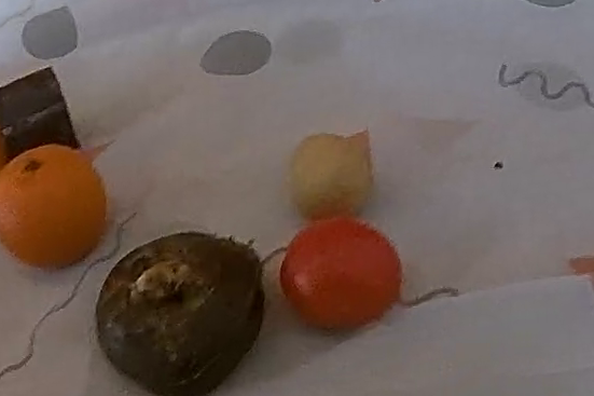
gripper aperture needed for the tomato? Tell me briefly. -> Approximately 30 millimetres.
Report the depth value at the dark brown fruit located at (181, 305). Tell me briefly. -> Its depth is about 160 millimetres.
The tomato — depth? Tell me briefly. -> Looks like 166 millimetres.
